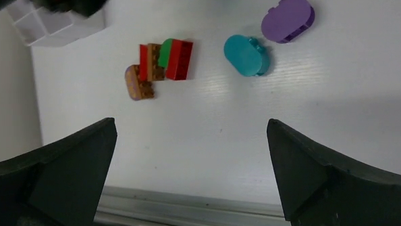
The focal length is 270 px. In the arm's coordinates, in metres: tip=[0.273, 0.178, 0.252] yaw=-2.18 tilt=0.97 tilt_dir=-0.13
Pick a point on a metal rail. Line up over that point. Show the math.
Metal rail: at (195, 208)
Going straight down, the gripper lands at: (299, 99)
Error right in the image ~ -0.169 m
Error up in the image ~ -0.196 m
Image right, in the arm's axes = (cos(yaw), sin(yaw)) = (cos(-2.18), sin(-2.18)) = (-0.572, -0.820)
Image up, in the arm's axes = (-sin(yaw), cos(yaw)) = (0.820, -0.572)
Move = error right * image right + error up * image up = -0.169 * (-0.572, -0.820) + (-0.196) * (0.820, -0.572) = (-0.064, 0.251) m
New position = tip + move = (0.273, 0.178) + (-0.064, 0.251) = (0.209, 0.429) m
Length of the move = sqrt((-0.064)**2 + 0.251**2) = 0.259 m
Lined up to begin with (within 0.02 m)? 0.259 >= 0.02, so no
